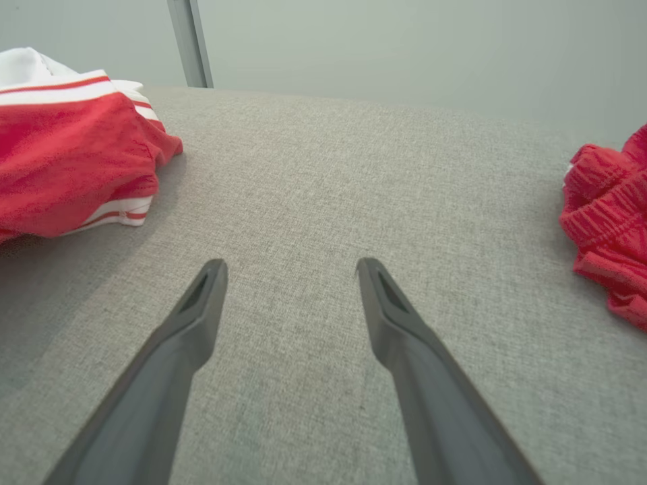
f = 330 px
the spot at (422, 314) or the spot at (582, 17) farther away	the spot at (582, 17)
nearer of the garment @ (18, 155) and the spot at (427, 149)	the garment @ (18, 155)
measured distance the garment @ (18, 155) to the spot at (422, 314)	7.2 inches
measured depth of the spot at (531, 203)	7.8 inches
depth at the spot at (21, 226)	4.9 inches
